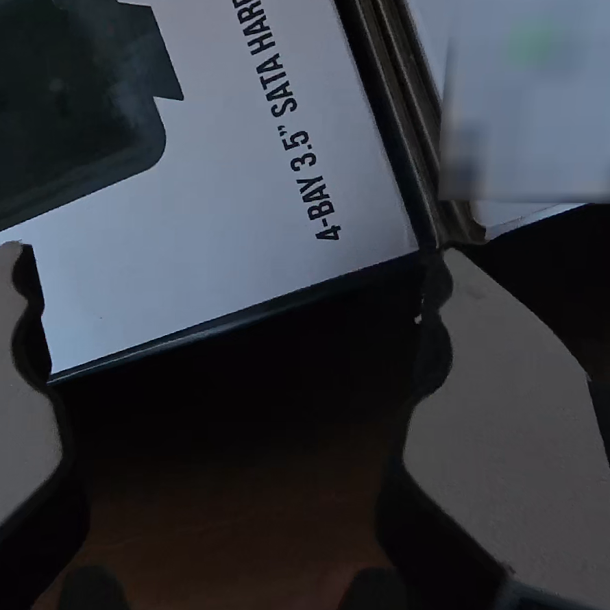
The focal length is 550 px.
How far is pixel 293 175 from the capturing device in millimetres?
140

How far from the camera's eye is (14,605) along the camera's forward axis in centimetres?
6.5

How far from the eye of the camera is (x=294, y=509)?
0.618 feet

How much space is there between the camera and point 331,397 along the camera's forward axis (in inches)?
8.73

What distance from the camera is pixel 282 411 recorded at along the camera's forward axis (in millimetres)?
221

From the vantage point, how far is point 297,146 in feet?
0.454

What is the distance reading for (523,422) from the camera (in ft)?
0.276

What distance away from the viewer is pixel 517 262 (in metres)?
0.245
